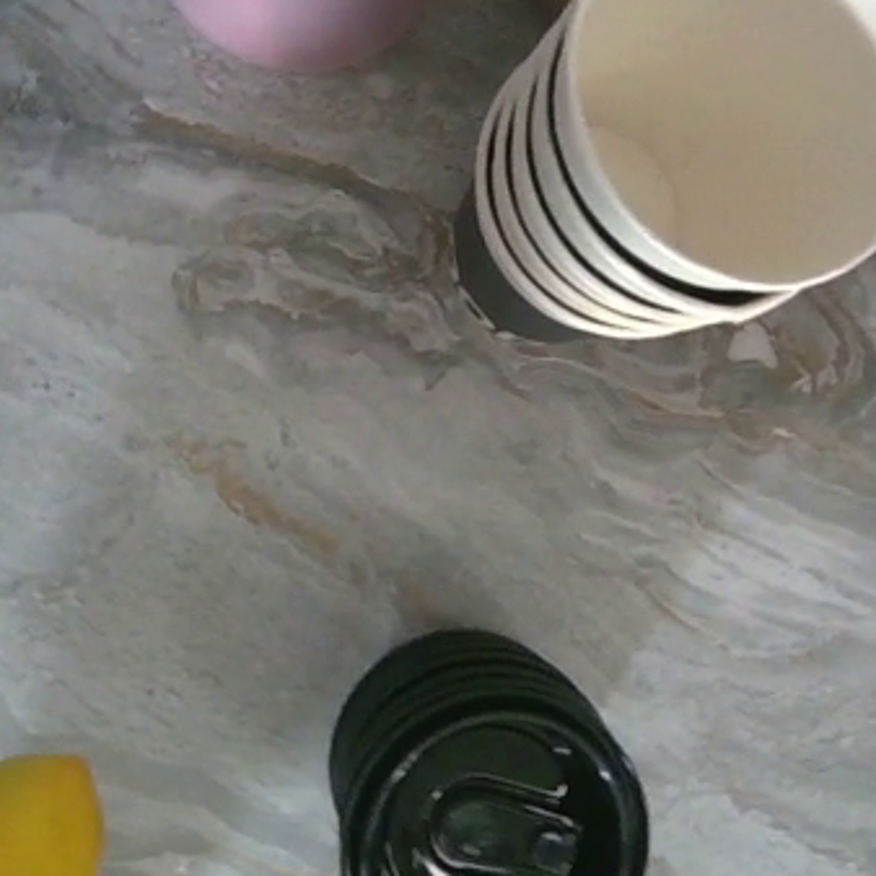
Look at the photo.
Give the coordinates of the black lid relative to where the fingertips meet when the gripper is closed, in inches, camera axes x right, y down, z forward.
(0.0, 3.4, 8.4)
